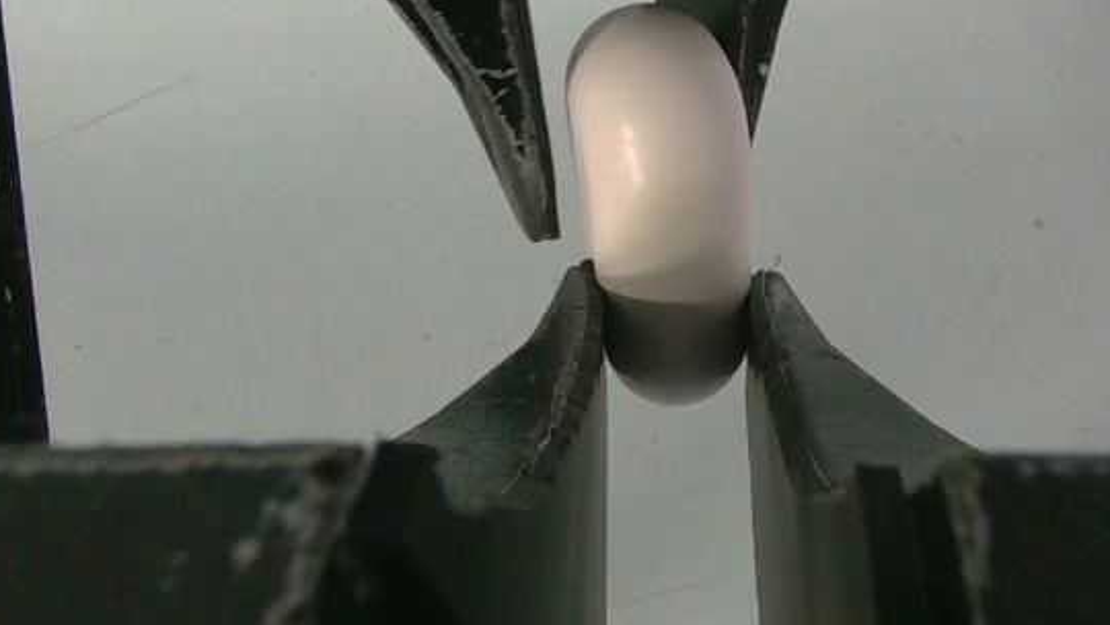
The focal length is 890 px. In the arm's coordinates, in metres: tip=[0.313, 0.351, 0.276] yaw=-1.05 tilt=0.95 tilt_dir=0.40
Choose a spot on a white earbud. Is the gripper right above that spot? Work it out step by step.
White earbud: at (654, 97)
Going straight down, the gripper lands at: (686, 286)
Gap right in the image: about -0.010 m
Gap up in the image: about 0.027 m
Image right, in the arm's axes = (cos(yaw), sin(yaw)) = (cos(-1.05), sin(-1.05)) = (0.498, -0.867)
Image up, in the arm's axes = (-sin(yaw), cos(yaw)) = (0.867, 0.498)
Move = gap right * image right + gap up * image up = -0.010 * (0.498, -0.867) + 0.027 * (0.867, 0.498) = (0.018, 0.022) m
Goal = tip + move = (0.313, 0.351) + (0.018, 0.022) = (0.331, 0.373) m
Distance to move = sqrt(0.018^2 + 0.022^2) = 0.028 m
Lined up (within 0.02 m)? 0.028 >= 0.02, so no
